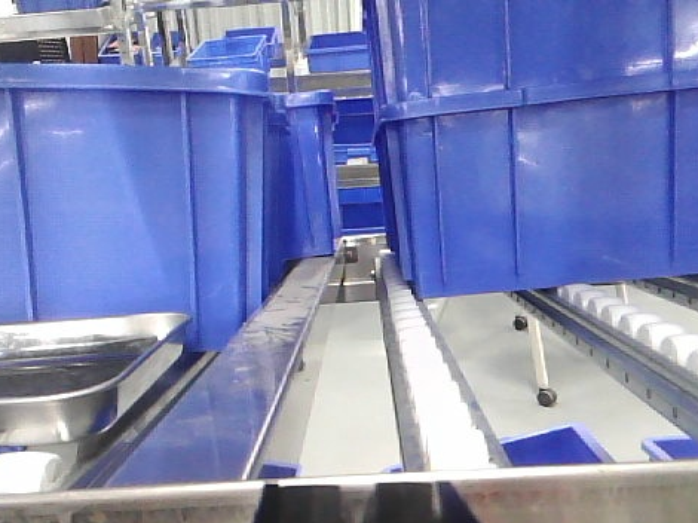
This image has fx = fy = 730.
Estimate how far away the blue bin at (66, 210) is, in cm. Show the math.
Real size ≈ 15.1 cm
Endpoints: (64, 316), (70, 65)
Size in pixels = √((70 - 64)² + (316 - 65)²) = 251 px
Distance from the camera = focal length × real size / size in pixels = 730 × 15.1 / 251 = 43.9 cm
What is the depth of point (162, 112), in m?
0.45
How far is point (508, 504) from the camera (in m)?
0.18
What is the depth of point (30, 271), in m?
0.46
